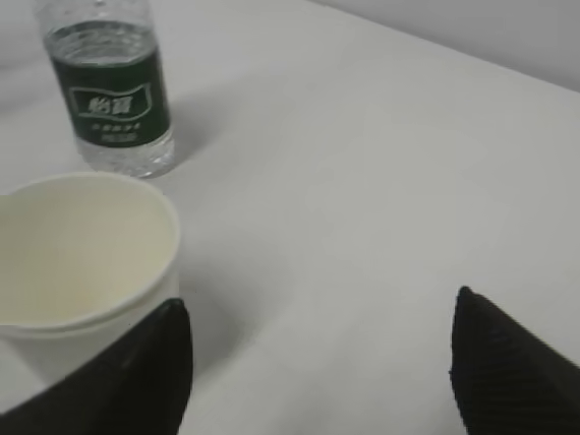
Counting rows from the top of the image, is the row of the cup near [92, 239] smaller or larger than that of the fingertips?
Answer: Smaller
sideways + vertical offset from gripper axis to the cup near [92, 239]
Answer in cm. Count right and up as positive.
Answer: (-10.3, -2.7)
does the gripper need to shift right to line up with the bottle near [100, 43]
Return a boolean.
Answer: False
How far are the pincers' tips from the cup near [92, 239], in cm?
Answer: 15.1
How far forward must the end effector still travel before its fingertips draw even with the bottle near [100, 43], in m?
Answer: 0.202
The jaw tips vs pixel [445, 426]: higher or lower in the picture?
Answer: Higher
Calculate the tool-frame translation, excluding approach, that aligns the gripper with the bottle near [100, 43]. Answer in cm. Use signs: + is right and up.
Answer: (-12.0, 5.0)
